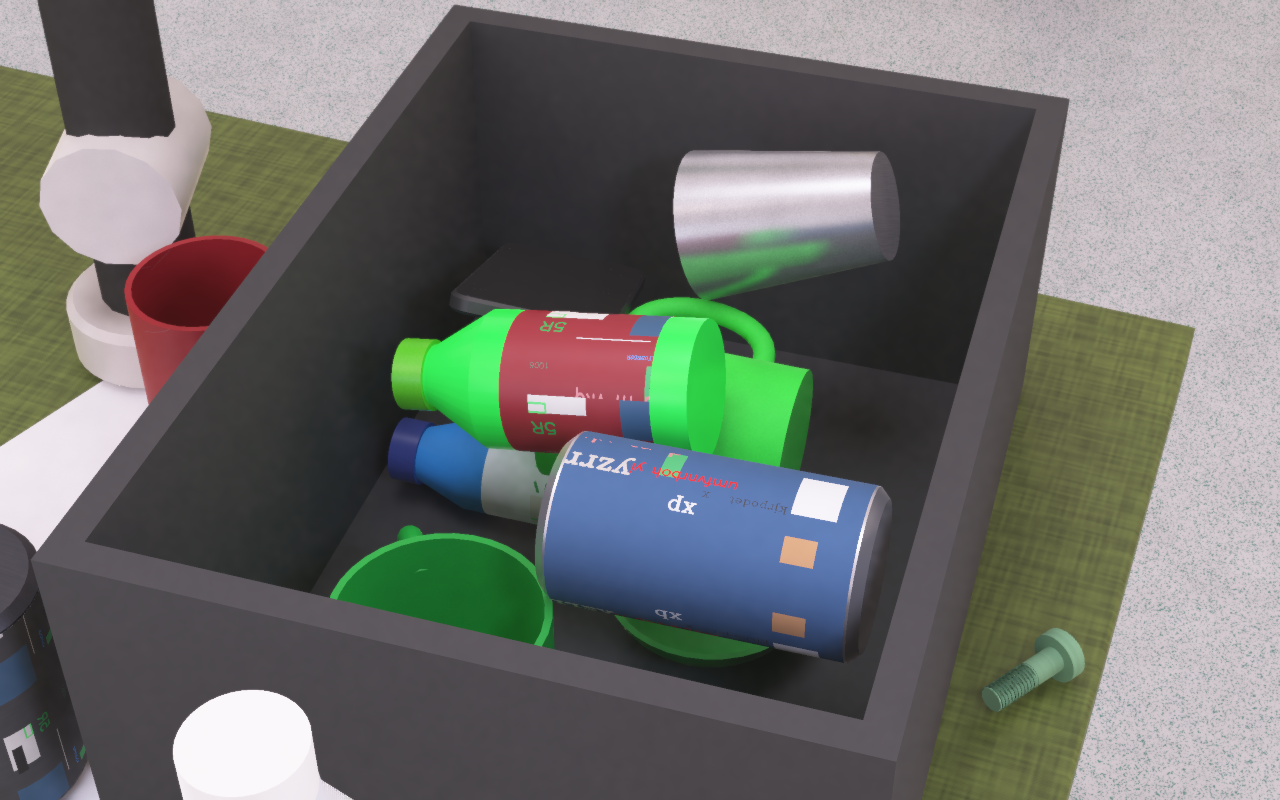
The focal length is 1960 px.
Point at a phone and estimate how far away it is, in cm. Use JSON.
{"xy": [547, 283], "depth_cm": 89.4}
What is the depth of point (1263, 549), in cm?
180.1
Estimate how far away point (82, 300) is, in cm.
100.1
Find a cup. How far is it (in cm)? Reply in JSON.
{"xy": [781, 216], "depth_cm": 85.1}
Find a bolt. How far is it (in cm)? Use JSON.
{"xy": [1037, 669], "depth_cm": 83.5}
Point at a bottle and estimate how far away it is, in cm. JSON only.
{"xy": [570, 379], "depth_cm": 77.2}
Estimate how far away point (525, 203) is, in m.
1.01
